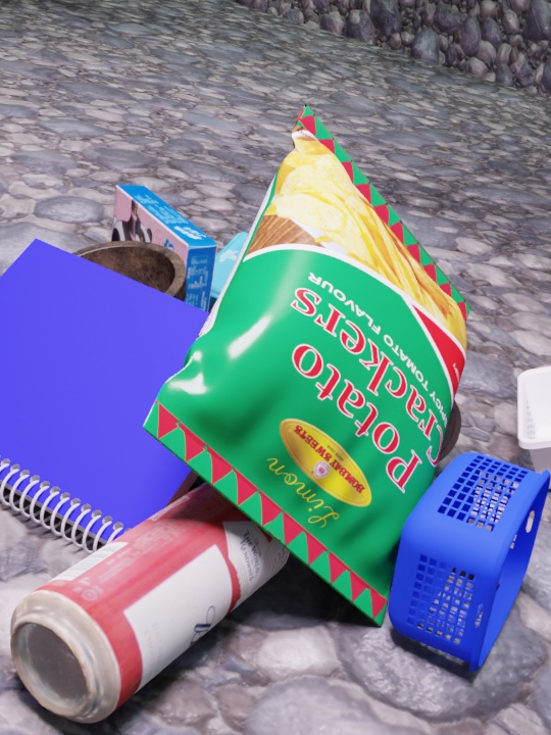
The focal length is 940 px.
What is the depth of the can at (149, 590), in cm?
48.8
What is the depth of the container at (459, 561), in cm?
53.9
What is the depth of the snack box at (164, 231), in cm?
85.6
